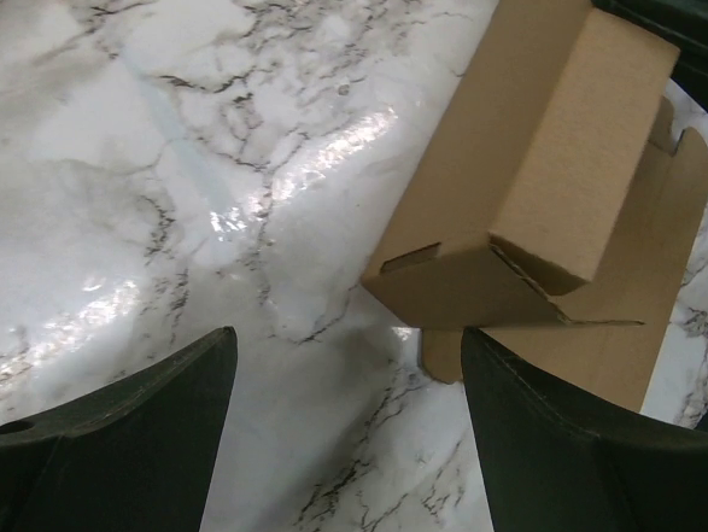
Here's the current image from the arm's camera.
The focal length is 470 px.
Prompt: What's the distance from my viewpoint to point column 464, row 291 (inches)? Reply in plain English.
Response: From the lens, point column 464, row 291 is about 4.7in away.

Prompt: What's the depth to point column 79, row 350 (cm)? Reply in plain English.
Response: Measured from the camera, point column 79, row 350 is 14.1cm away.

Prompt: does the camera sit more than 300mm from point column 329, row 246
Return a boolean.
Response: False

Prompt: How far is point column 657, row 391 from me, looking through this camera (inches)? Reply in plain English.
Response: From the viewpoint of this photo, point column 657, row 391 is 8.3in away.

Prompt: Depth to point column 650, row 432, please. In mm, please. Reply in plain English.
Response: The z-distance from the camera to point column 650, row 432 is 67mm.

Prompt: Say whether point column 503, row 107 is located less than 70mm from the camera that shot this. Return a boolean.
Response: False

